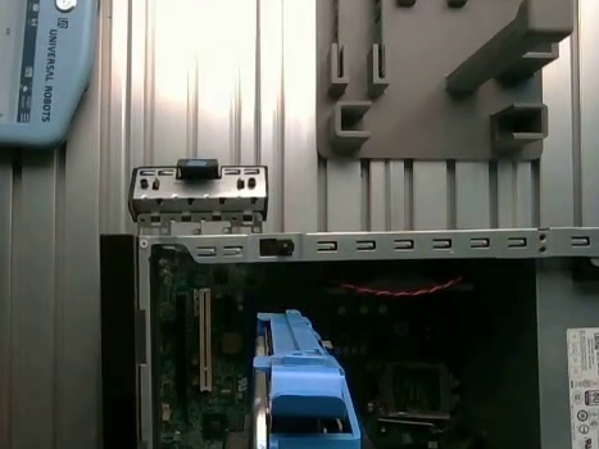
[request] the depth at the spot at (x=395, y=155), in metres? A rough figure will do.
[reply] approximately 0.47 m
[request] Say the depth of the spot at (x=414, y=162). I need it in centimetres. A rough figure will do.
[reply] approximately 48 cm
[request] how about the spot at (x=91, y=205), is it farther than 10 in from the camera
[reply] yes
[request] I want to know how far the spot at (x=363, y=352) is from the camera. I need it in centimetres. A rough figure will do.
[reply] approximately 44 cm
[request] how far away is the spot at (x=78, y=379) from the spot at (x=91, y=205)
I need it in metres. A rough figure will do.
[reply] approximately 0.16 m
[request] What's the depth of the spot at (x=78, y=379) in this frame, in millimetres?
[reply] approximately 435 mm
